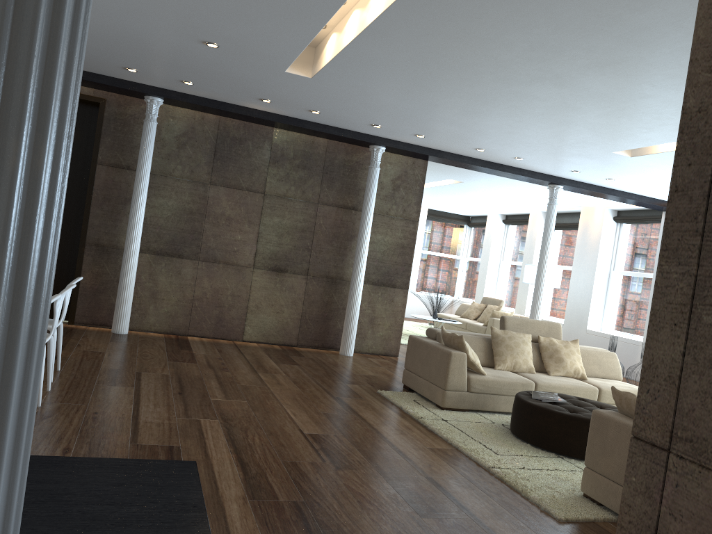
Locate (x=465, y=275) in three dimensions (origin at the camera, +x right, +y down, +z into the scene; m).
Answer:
(3.03, 0.24, 17.06)

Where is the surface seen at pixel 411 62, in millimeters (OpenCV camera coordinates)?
(464, -1694, 5117)

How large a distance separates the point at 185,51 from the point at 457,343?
12.4ft

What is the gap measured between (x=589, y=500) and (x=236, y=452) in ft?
7.38

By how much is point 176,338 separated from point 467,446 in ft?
14.2

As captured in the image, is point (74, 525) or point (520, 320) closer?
point (74, 525)

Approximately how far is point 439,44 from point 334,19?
111 centimetres

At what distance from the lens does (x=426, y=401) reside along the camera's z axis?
6164mm

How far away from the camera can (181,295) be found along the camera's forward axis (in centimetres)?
798

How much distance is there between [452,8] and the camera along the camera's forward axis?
13.0 ft

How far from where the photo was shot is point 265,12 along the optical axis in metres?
4.51

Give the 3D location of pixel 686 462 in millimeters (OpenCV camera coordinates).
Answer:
(629, 372, 1173)

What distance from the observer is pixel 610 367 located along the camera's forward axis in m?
7.14

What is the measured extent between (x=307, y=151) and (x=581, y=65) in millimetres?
4475

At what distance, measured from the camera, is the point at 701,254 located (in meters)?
1.21

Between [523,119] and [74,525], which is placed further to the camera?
[523,119]

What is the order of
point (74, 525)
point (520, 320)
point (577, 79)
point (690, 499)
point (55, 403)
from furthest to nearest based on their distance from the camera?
point (520, 320) > point (577, 79) > point (55, 403) > point (690, 499) > point (74, 525)

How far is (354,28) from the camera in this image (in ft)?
15.7

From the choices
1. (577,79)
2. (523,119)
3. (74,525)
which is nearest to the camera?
(74,525)

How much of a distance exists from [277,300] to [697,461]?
7438 mm

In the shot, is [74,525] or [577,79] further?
[577,79]

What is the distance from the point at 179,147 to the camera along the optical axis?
25.8 ft

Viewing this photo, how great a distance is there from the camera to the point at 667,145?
678 centimetres
